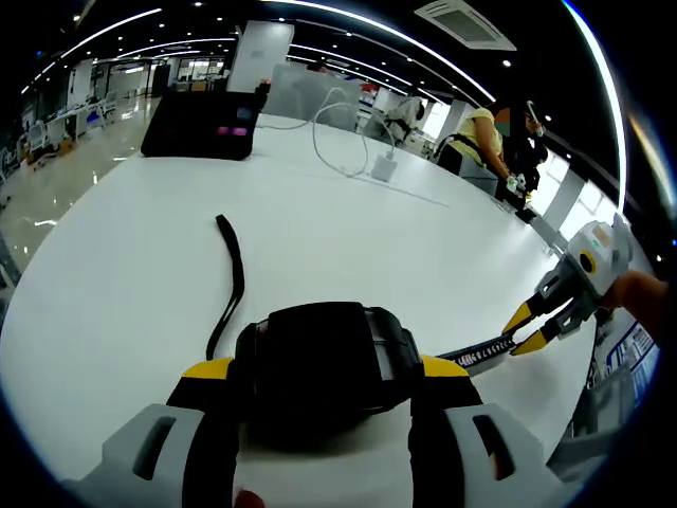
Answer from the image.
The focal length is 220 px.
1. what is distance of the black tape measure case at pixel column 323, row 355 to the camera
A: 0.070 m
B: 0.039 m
A
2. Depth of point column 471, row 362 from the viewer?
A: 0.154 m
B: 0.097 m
A
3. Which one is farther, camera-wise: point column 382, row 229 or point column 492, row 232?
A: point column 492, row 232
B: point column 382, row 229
A
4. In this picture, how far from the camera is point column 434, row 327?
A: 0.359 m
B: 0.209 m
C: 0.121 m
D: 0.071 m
B
